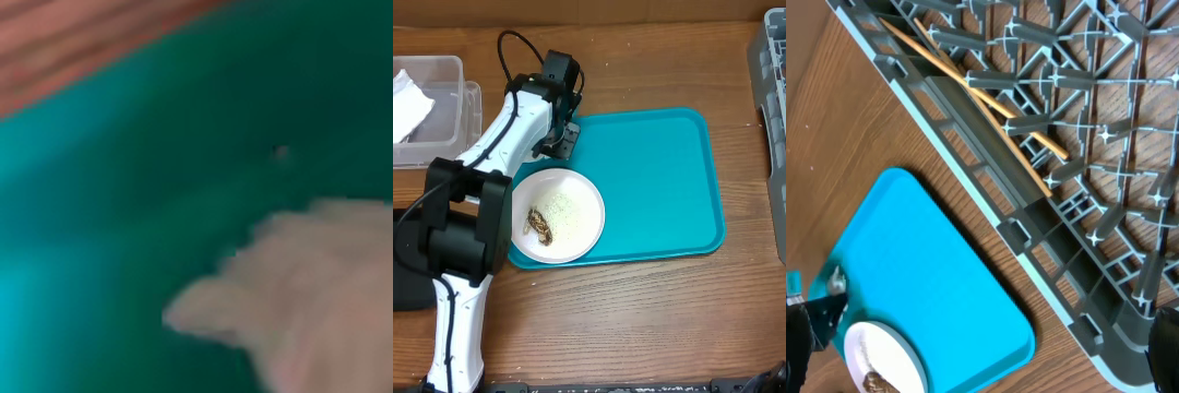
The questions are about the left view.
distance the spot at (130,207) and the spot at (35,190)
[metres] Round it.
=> about 0.01 m
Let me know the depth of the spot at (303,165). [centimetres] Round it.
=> about 9 cm
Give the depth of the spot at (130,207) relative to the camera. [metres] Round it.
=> about 0.10 m
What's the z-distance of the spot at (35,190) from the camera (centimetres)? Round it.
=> about 9 cm
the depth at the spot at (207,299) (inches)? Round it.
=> about 4 in
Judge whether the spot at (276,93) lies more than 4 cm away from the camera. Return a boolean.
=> true
